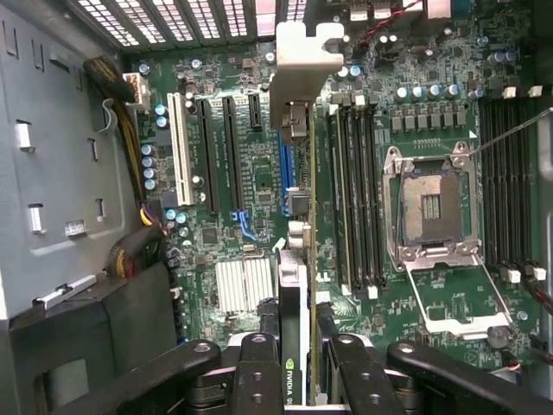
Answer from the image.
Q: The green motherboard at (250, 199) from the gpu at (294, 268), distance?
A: approx. 0.146 metres
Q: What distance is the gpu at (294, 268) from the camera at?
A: approx. 0.139 metres
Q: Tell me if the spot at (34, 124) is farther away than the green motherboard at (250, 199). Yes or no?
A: no
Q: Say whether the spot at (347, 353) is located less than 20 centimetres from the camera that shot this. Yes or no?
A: yes
